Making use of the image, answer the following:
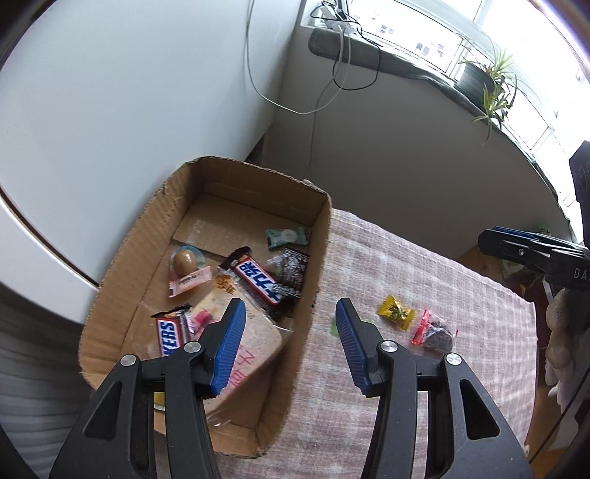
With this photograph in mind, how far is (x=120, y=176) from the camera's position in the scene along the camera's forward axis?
0.498ft

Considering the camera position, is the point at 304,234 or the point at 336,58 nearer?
the point at 304,234

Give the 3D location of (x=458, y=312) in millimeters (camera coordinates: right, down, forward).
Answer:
(261, 104, 270)

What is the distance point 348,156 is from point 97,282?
68.1 centimetres

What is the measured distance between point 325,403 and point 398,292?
0.164 metres

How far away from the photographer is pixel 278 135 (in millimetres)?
656

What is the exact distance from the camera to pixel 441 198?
25.49 inches

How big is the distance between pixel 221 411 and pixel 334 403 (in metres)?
0.114

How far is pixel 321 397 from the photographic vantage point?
19.0 cm

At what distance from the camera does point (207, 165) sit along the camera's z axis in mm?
242

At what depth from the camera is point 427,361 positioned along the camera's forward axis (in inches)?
2.58

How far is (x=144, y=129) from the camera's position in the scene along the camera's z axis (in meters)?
0.157

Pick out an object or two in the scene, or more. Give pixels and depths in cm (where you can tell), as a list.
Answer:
- blue-and-white bar (258,282): 21.4 cm
- windowsill (387,55)
- cardboard box (321,258): 20.3 cm
- green packet (286,238): 25.9 cm
- dark packet (291,265): 22.3 cm
- bread packet (254,350): 15.9 cm

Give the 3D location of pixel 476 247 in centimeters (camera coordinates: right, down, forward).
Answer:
(82.6, 1.1, 76.0)

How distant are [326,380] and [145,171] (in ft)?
0.919

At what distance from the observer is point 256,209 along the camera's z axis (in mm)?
280

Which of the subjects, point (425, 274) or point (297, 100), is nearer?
point (425, 274)

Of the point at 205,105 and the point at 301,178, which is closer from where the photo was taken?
the point at 205,105
